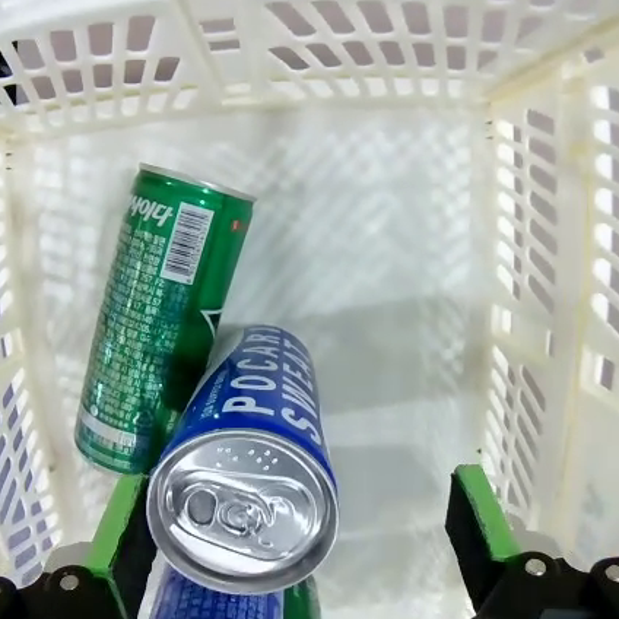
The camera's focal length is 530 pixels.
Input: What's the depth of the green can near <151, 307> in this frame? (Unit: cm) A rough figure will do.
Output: 20
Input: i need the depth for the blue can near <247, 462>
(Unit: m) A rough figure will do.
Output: 0.13
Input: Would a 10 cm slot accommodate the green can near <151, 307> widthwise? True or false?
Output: true
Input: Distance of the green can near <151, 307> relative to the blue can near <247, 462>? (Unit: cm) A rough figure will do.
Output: 10
